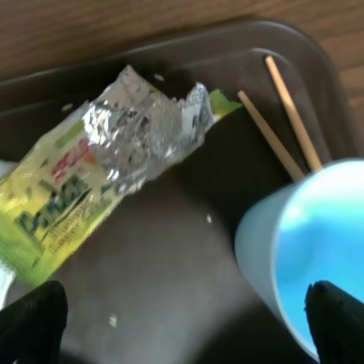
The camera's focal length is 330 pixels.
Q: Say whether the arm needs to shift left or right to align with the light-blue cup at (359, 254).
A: It's right for the light-blue cup at (359, 254).
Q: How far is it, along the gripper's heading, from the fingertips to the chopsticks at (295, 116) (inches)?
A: 5.4 in.
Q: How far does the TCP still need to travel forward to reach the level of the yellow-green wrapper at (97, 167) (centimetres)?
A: 9.4 cm along the approach axis.
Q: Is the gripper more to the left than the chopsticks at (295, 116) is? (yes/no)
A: Yes
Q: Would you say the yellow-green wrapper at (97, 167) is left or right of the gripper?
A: For the yellow-green wrapper at (97, 167), it's left.
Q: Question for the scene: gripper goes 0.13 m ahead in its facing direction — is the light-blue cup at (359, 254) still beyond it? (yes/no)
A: No
